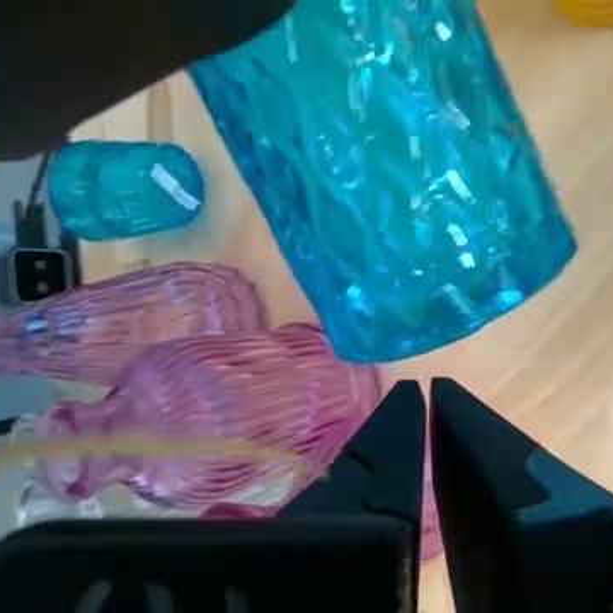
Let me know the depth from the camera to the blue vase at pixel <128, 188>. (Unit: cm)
34.4 cm
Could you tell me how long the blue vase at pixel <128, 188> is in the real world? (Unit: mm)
95 mm
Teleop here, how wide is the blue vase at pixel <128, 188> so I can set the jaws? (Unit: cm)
6.0 cm
